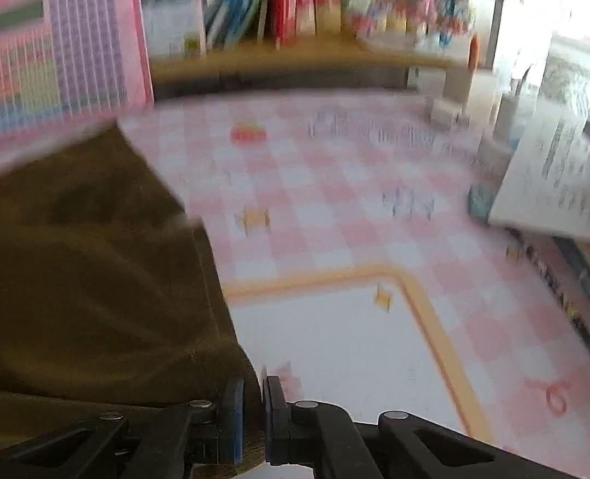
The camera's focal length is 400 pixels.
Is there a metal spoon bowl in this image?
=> Nope.
